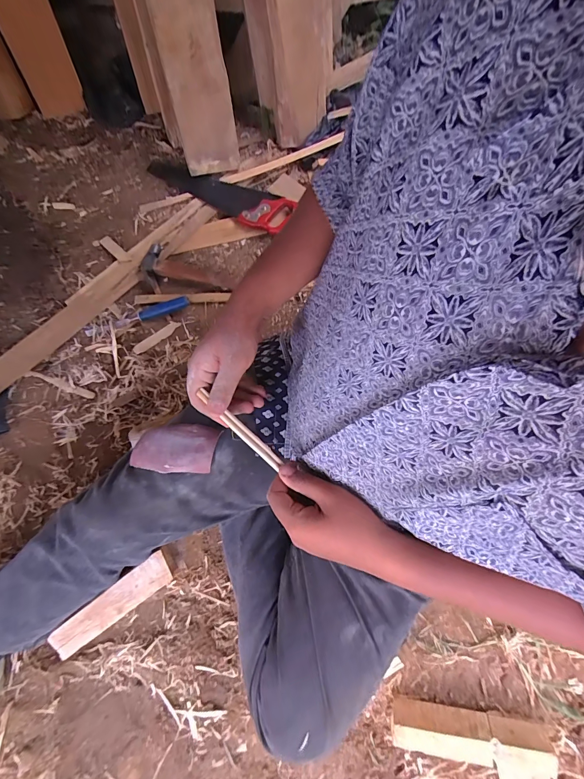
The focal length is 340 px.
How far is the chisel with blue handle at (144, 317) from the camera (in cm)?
71.3
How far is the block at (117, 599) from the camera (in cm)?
61.0
